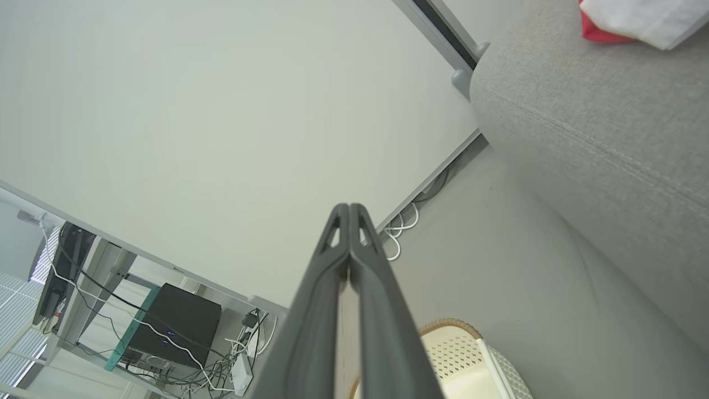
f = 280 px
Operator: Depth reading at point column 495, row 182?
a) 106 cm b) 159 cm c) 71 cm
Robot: c
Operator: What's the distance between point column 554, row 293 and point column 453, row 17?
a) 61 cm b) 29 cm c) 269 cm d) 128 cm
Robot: a
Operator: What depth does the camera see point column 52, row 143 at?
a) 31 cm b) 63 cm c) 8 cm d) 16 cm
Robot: b
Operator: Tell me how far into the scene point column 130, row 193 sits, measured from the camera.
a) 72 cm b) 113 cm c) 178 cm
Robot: a
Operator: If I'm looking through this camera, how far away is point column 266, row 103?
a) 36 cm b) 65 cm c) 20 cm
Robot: b
